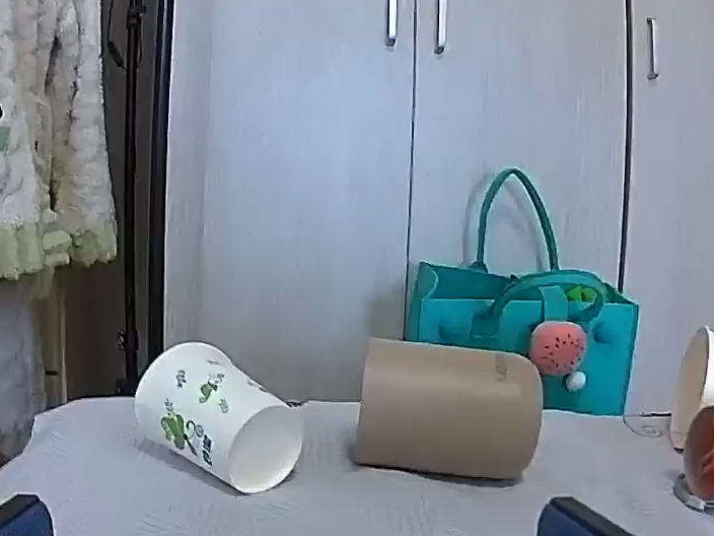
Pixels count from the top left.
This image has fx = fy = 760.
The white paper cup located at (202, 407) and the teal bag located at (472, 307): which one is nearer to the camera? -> The white paper cup.
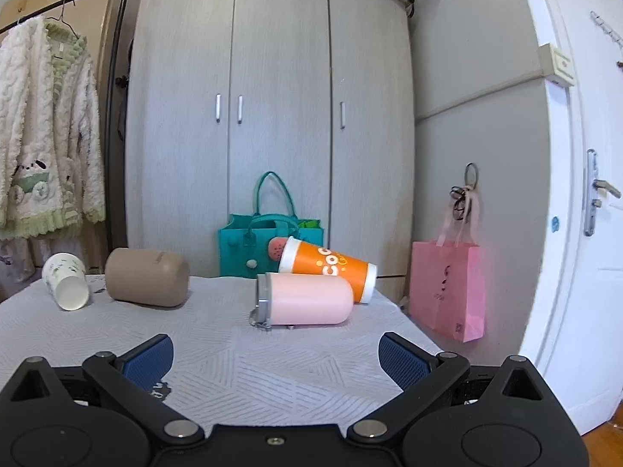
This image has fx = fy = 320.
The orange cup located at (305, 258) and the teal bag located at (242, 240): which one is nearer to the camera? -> The orange cup.
